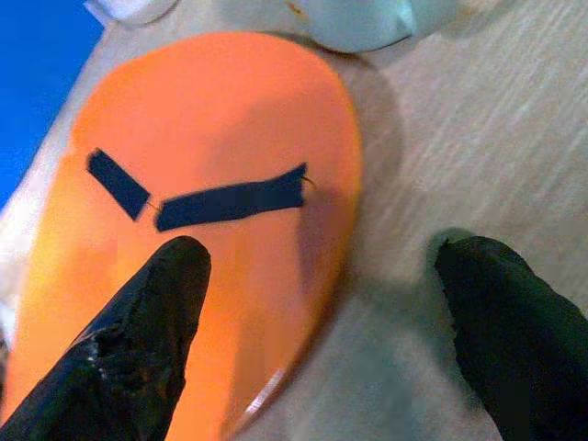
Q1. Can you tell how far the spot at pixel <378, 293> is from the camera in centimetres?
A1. 11.0

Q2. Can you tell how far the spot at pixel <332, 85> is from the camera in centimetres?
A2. 12.7

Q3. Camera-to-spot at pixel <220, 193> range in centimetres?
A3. 15.4

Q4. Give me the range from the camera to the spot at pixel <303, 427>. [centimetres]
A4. 11.1

